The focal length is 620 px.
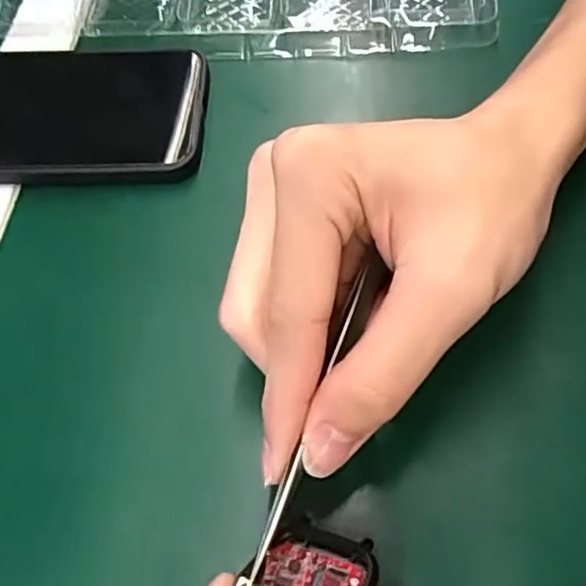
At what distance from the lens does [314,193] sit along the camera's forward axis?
0.18 metres

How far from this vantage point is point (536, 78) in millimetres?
217

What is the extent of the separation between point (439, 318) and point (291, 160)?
0.06 meters

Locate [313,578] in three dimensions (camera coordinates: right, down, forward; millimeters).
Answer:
(6, 83, 193)

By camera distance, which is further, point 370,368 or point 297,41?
point 297,41

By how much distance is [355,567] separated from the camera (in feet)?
0.63

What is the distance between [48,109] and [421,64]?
18.4 cm

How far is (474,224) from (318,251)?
0.05m

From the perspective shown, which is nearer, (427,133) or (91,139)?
(427,133)

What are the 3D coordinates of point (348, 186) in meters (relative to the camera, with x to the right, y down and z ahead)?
(0.016, -0.031, 0.175)

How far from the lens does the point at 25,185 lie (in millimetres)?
286

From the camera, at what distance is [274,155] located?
182mm

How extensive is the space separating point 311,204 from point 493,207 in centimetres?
5.6

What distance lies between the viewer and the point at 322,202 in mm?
176

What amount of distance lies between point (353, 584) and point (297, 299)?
8.4cm

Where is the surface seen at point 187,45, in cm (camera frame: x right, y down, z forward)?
(-5.4, -12.7, 31.0)

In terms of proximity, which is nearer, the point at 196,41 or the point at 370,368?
the point at 370,368

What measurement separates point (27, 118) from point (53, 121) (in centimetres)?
1.1

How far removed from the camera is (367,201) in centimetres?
17.9

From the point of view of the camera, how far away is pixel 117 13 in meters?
0.33

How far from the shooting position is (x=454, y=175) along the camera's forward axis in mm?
184
